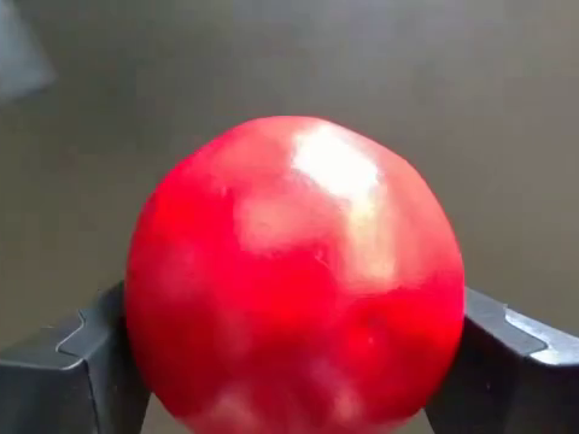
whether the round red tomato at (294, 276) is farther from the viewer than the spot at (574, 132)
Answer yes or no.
no
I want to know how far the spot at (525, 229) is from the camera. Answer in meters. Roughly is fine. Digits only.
0.19
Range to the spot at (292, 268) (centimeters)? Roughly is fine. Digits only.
6
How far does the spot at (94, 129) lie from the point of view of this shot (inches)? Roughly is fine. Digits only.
7
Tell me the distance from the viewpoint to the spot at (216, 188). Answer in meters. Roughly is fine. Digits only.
0.07
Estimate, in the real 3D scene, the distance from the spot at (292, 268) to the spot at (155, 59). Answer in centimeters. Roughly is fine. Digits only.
16
